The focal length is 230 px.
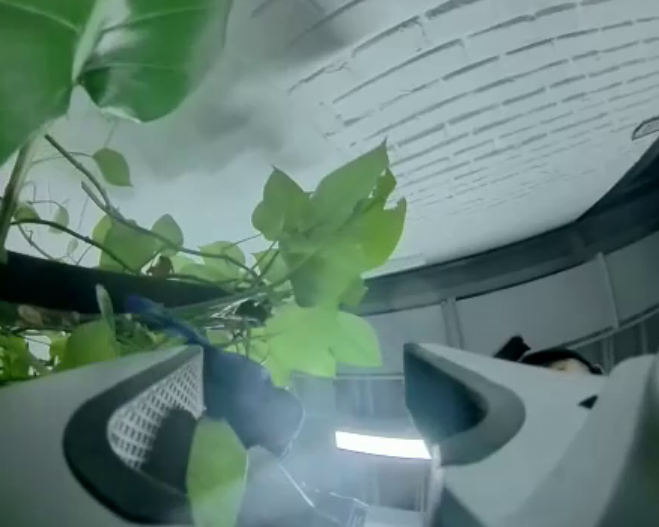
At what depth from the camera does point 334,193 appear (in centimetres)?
35.5

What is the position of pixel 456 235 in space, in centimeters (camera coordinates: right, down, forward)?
(79.2, -16.1, 132.8)

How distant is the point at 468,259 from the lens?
6.894 feet

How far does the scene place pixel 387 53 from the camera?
272 mm

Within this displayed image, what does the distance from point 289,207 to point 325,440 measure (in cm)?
315.9

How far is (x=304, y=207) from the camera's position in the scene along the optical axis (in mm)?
388

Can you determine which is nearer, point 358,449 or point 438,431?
point 438,431

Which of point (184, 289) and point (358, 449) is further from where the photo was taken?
point (358, 449)

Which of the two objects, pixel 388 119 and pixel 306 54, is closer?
pixel 306 54

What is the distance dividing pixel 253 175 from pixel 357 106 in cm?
30.0

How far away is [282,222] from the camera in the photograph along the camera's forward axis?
0.430 m

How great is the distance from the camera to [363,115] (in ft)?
1.300

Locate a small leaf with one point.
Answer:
(215, 482)

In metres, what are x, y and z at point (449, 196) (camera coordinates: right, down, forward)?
(0.458, -0.245, 0.797)

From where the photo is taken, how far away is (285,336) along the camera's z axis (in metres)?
0.296

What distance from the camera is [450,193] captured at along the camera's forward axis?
0.773 meters

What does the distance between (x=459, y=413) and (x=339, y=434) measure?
9.435 feet

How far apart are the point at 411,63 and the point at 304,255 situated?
14.37 inches
